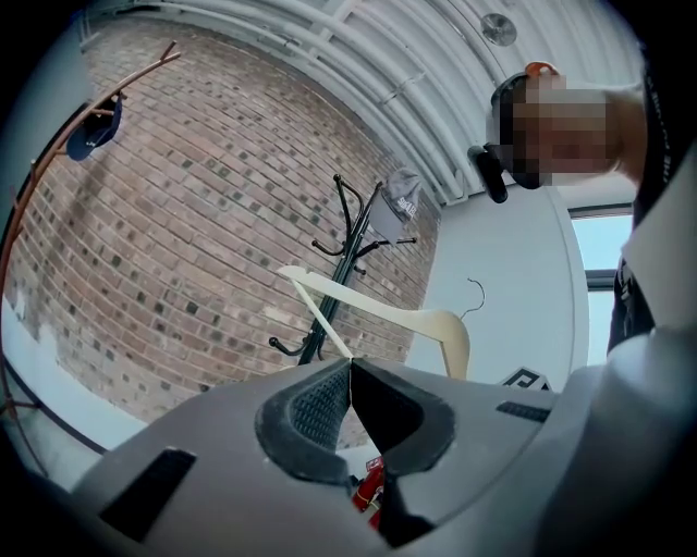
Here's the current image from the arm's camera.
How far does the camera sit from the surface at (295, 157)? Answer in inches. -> 28 inches.
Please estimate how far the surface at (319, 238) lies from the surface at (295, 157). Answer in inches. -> 18 inches.
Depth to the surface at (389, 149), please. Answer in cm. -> 113 centimeters.
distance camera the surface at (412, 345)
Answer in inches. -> 48 inches.
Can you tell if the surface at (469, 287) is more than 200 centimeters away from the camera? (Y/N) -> N.
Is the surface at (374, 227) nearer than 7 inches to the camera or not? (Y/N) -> N.
